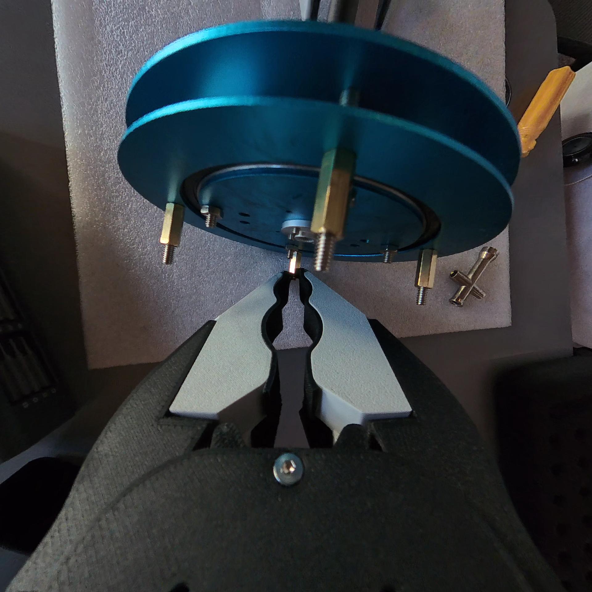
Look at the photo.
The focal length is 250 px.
The blue double disc at (x=320, y=128) and the metal cross wrench at (x=469, y=278) sit about 17.4 cm from each other.
Out of the small brass standoff at (x=293, y=262) and the blue double disc at (x=320, y=128), closest to the camera is the blue double disc.
Along the camera's viewing axis, the spot at (x=262, y=429) is 15.6 cm out.
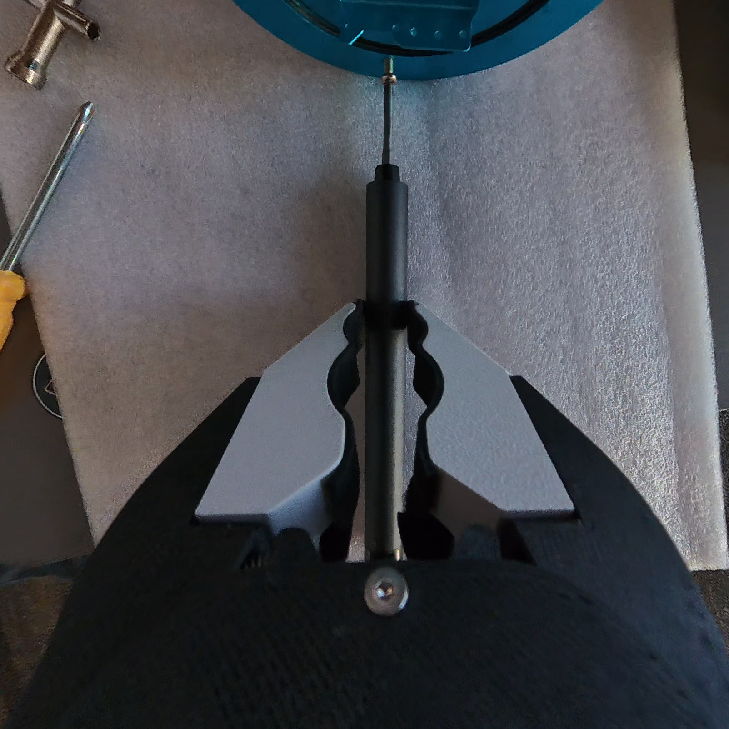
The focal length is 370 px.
The metal cross wrench at (x=52, y=23) and the small screw at (x=389, y=77) sit about 12.5 cm from each other.
Out of the blue plate at (x=570, y=9) and the grey foam mat at (x=546, y=231), closest to the camera is the blue plate.
Along the camera's viewing axis, the small screw at (x=389, y=77) is 13.0 cm out.
